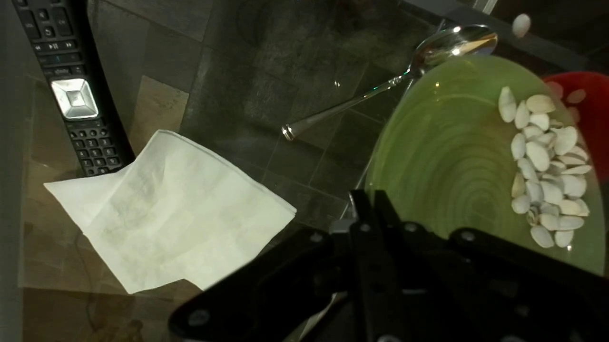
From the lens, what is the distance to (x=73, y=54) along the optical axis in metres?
0.293

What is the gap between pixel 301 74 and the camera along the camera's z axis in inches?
42.87

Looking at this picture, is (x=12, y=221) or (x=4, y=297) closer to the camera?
(x=12, y=221)

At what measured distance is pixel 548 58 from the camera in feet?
1.066

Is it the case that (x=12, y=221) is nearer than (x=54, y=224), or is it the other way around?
(x=12, y=221)

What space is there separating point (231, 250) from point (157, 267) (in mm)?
97

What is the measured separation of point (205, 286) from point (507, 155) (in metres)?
0.365

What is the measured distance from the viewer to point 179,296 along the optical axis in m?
1.567

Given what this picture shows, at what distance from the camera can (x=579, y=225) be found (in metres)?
0.209

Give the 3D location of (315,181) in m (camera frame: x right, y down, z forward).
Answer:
(0.031, 0.029, 1.258)

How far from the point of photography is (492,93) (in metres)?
0.201

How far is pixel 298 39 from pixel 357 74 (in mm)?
210

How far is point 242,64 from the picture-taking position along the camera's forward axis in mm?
1081

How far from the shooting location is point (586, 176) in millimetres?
211

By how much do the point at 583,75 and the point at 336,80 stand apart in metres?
0.836

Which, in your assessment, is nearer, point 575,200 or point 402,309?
point 402,309

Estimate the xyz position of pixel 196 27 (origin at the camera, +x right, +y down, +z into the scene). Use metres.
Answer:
(-0.326, -0.434, 1.036)

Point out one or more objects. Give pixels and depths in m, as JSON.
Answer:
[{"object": "plate", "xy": [437, 157], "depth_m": 0.198}]
